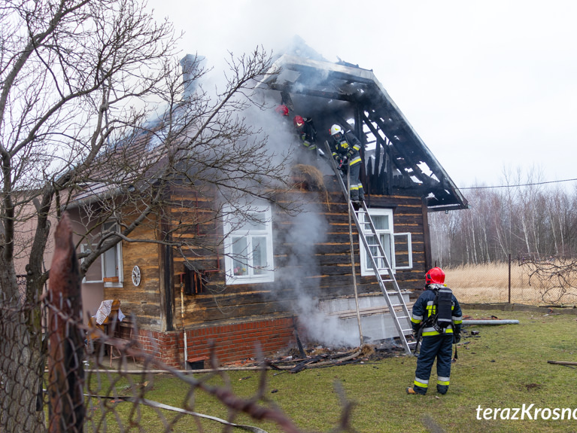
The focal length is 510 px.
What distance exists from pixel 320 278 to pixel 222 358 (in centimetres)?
286

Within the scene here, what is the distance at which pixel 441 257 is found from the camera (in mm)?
49459

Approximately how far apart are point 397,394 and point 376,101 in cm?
683

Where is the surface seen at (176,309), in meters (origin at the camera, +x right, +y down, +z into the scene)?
(-1.96, 1.62, 8.93)

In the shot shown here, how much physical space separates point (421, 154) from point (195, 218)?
23.0 ft

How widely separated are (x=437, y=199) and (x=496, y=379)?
270 inches

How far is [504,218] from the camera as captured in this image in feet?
158

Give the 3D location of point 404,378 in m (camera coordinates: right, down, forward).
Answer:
(1.74, 2.43, 7.68)

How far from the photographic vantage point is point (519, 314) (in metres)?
15.2

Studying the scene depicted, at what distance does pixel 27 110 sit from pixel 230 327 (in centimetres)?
543

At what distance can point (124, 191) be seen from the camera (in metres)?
5.78

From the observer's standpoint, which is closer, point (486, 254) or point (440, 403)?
point (440, 403)

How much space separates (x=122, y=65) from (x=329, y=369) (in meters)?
5.78

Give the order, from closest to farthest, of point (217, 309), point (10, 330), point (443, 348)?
1. point (10, 330)
2. point (443, 348)
3. point (217, 309)

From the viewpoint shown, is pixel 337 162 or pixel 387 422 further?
pixel 337 162

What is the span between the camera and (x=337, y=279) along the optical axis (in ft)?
36.9

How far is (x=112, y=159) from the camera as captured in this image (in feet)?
17.4

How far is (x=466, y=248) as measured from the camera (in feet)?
159

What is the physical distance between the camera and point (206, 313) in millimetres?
9248

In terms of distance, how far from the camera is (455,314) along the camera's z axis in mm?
6925

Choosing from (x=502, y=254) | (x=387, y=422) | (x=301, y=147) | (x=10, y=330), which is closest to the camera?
(x=10, y=330)

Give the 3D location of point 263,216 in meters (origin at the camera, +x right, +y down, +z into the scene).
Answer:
(-0.50, 0.00, 10.31)

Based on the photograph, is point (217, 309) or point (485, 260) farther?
point (485, 260)
